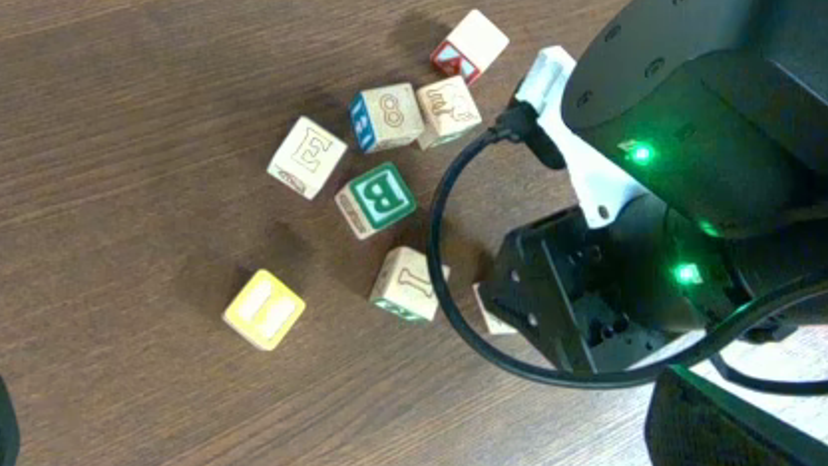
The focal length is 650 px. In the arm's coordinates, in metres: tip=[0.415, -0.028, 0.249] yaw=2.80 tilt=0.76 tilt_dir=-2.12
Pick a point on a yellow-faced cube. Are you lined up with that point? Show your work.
Yellow-faced cube: pixel (261, 315)
Spot straight below the gripper: (235, 378)
Error right in the image ≈ 0.010 m
Error up in the image ≈ 0.030 m
Image right, in the arm's axes = (cos(yaw), sin(yaw)) = (cos(2.80), sin(2.80)) = (-0.942, 0.335)
Image up, in the arm's axes = (-sin(yaw), cos(yaw)) = (-0.335, -0.942)
Move = error right · image right + error up · image up = 0.010 · (-0.942, 0.335) + 0.030 · (-0.335, -0.942) = (-0.019, -0.025) m
Target = tip + move = (0.415, -0.028) + (-0.019, -0.025) = (0.396, -0.053) m
Distance to move = √((-0.019)² + (-0.025)²) = 0.031 m
Lined up (within 0.02 m)? 0.031 ≥ 0.02, so no
